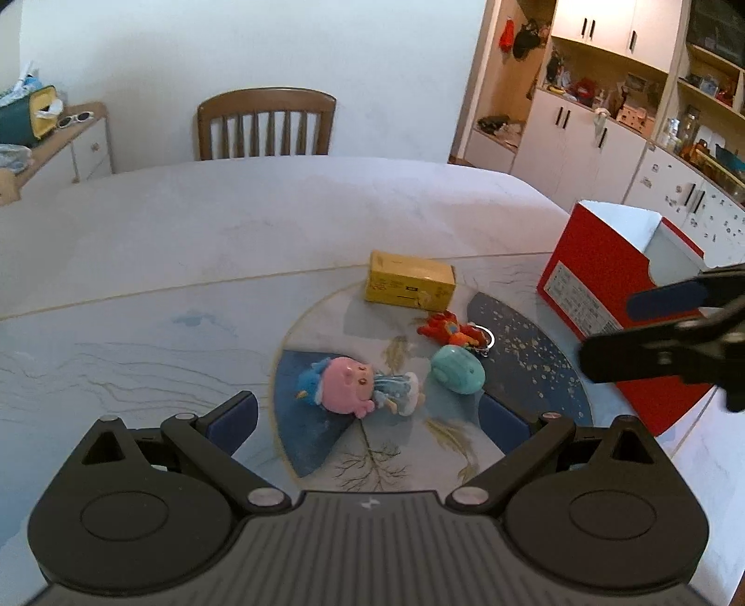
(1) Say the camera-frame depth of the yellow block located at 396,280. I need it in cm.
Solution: 27.8 cm
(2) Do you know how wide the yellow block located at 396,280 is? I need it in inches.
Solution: 1.6 in
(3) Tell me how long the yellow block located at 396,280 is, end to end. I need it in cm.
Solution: 7.2 cm
